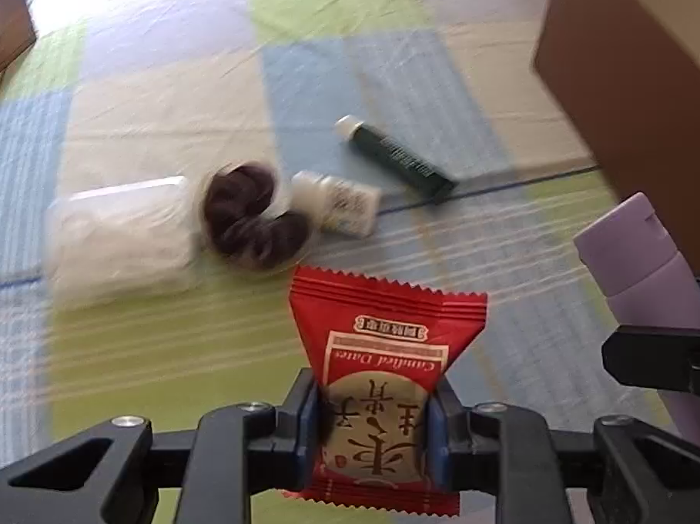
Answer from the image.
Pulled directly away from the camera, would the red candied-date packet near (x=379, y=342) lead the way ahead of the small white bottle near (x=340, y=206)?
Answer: no
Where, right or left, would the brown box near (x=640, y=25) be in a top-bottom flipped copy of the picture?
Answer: right
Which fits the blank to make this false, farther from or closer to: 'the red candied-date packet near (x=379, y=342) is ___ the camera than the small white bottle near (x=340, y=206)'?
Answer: farther from
